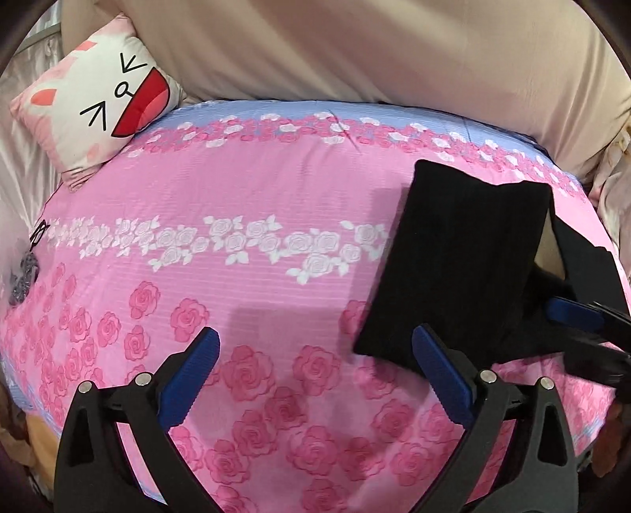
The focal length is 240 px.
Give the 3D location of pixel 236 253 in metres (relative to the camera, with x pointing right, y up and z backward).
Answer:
(-0.073, 0.003, -0.219)

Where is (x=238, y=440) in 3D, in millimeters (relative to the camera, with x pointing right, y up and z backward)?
(-52, -124, -123)

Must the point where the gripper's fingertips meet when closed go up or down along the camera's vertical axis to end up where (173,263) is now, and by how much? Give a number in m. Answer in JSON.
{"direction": "up", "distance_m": 0.028}

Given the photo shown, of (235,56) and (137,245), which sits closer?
(137,245)

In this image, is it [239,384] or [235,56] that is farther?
[235,56]

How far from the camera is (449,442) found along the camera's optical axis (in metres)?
0.117

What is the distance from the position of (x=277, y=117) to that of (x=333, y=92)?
143 mm

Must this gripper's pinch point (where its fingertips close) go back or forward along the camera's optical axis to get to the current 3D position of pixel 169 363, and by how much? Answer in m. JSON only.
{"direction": "back", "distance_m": 0.056}

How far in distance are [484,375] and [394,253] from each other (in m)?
0.147

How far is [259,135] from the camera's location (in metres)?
0.368

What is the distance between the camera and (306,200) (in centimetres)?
26.5

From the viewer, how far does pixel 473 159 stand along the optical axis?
14.05 inches

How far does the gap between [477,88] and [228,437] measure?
0.640 m

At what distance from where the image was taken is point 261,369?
0.156 meters

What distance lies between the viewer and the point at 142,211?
254 mm

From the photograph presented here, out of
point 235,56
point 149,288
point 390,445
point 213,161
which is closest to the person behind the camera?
point 390,445

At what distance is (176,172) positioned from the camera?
1.002ft

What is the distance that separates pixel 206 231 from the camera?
0.235 meters

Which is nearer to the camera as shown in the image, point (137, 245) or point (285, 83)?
point (137, 245)

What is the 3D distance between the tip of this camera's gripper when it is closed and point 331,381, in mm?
57

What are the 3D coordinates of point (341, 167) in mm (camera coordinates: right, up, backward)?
(36, 118, -307)

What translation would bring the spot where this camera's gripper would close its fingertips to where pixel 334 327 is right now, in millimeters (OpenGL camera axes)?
(16, -19, -48)

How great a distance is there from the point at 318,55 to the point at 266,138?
21.5cm

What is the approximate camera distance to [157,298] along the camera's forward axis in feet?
0.608

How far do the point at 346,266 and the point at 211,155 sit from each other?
277 millimetres

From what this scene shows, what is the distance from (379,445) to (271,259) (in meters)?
0.176

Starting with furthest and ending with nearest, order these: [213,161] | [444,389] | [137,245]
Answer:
[213,161] → [137,245] → [444,389]
